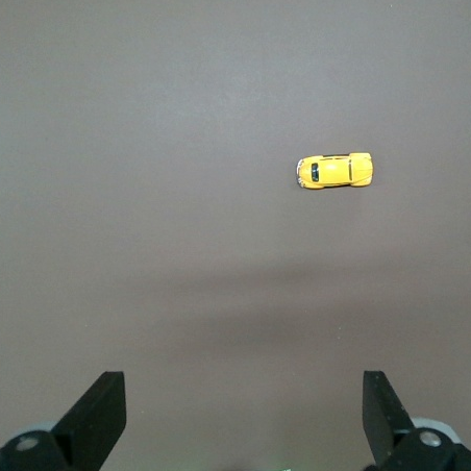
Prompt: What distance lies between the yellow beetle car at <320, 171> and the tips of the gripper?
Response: Around 43.4 centimetres, I'd say.

